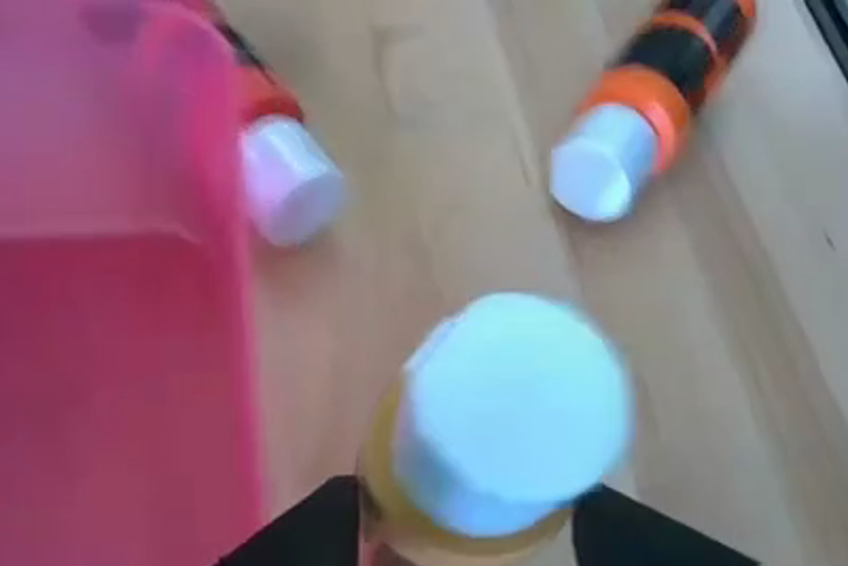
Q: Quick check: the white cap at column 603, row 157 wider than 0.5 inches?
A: yes
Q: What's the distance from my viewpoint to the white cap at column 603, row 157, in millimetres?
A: 195
